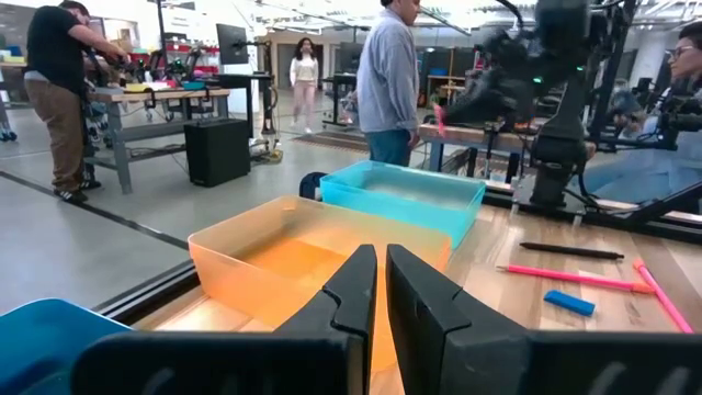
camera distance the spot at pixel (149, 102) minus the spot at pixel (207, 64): -0.7m
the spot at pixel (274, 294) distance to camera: 0.3m
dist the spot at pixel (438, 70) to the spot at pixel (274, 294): 4.6m
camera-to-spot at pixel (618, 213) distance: 0.6m
